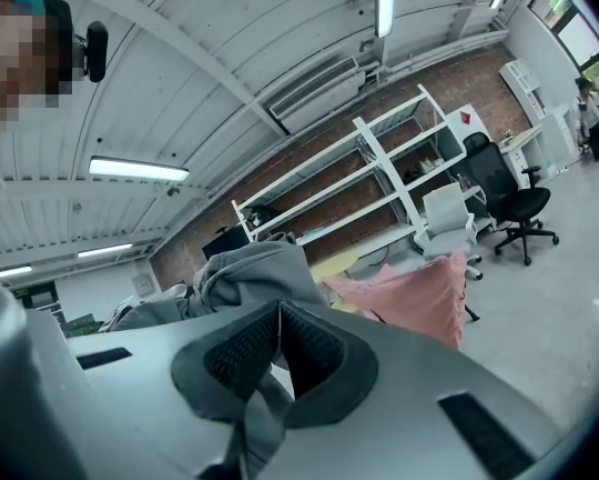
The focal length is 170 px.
Prompt: Range to the pink cloth at [416, 301] (m)? Reply in plain English.
Response: The camera is separated from the pink cloth at [416, 301] by 0.59 m.

Prompt: Figure out whether the grey cloth at [250, 271] or the spot at pixel [308, 221] is nearer the camera. Reply in plain English.
Response: Between the spot at pixel [308, 221] and the grey cloth at [250, 271], the one more in the foreground is the grey cloth at [250, 271].

Prompt: how much further is the spot at pixel [372, 96] than the spot at pixel [278, 67] from the cam
I need it in m. Reply in plain English.
Response: The distance from the camera to the spot at pixel [372, 96] exceeds that to the spot at pixel [278, 67] by 0.75 m.

Prompt: Pick the nearer of the spot at pixel [251, 218] and the spot at pixel [245, 88]. Reply in plain English.
Response: In this photo, of the spot at pixel [251, 218] and the spot at pixel [245, 88], the one closer to the camera is the spot at pixel [245, 88].

Prompt: Tell me how far into the scene the spot at pixel [255, 217] sits, measured from the camera. I need it in m. Reply in plain English.
Response: From the lens, the spot at pixel [255, 217] is about 2.31 m away.

Prompt: How far away from the viewer does the spot at pixel [270, 66] sit (m)? Reply in plain English.
Response: The distance from the camera to the spot at pixel [270, 66] comes out to 1.32 m.

